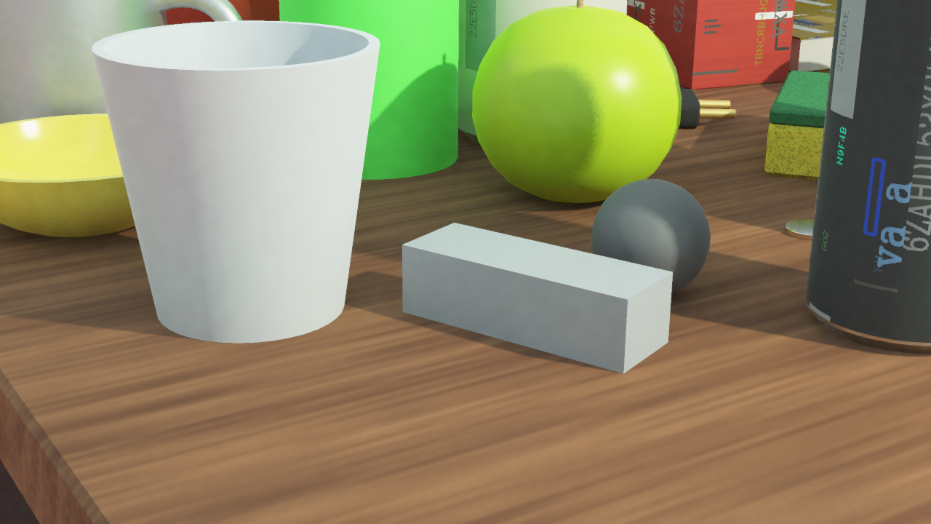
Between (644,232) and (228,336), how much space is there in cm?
12.2

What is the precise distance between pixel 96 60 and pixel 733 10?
0.416 metres

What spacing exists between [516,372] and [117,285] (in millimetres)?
135

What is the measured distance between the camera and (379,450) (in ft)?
0.962

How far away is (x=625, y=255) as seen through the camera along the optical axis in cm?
37.0

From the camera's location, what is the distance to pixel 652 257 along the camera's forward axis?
368 mm

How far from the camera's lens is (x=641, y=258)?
1.209 ft

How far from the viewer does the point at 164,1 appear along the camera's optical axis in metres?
0.510

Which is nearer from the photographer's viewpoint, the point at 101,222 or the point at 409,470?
the point at 409,470

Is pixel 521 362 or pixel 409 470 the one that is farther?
pixel 521 362

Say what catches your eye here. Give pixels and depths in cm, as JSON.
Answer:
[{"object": "ball", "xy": [654, 229], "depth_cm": 36.7}, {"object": "cup", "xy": [242, 168], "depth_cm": 32.7}]

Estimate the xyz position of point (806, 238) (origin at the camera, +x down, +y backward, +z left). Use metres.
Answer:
(-0.008, -0.440, -0.118)

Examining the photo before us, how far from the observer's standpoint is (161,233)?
13.46 inches

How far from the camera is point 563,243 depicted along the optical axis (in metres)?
0.434

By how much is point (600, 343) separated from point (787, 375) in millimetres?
50

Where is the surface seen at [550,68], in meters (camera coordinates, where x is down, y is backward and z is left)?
(-0.067, -0.440, -0.029)

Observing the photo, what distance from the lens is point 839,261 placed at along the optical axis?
350mm

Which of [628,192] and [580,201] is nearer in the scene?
[628,192]
